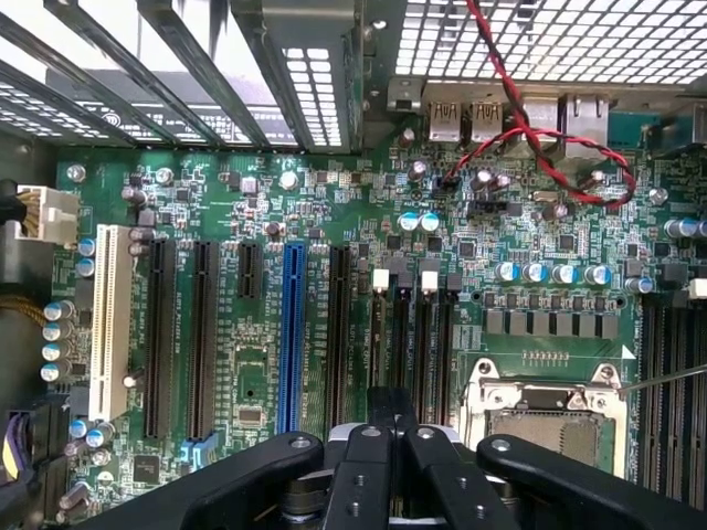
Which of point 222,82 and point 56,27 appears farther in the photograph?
point 222,82

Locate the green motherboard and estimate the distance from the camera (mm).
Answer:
(331, 276), 194 mm

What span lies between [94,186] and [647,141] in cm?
25.9

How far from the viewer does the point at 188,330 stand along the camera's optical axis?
0.20 metres

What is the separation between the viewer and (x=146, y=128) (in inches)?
7.00

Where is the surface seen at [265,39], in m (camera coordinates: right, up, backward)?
(-0.021, 0.055, -0.102)

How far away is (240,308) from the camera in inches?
7.97

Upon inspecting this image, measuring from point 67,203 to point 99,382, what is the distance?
8.1 cm

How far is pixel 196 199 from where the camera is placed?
203 millimetres

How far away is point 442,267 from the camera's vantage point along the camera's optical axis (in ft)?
0.66

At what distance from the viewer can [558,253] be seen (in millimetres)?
200

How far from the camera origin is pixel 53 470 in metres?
0.19

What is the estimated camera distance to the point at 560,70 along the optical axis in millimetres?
154

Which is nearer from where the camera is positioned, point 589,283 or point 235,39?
point 235,39

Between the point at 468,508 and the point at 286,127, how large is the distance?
0.14 meters

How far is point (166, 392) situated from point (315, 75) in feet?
0.51

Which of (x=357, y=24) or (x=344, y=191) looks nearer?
(x=357, y=24)

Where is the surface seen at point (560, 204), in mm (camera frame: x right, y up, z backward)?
(91, 28, -189)
